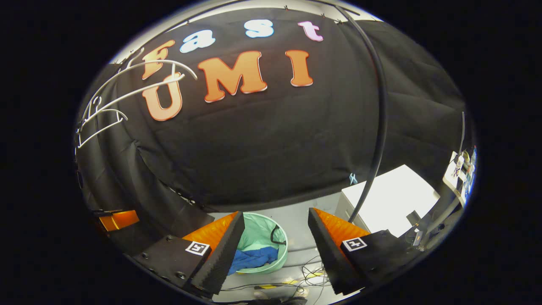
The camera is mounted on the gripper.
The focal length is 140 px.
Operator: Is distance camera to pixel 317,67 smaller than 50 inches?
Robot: yes
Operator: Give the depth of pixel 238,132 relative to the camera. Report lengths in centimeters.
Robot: 81.2 centimeters
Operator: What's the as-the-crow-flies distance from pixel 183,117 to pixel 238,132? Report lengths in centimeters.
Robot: 37.6 centimeters
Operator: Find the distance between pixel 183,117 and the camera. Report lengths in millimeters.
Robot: 666 millimeters
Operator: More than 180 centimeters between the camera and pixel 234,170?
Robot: no
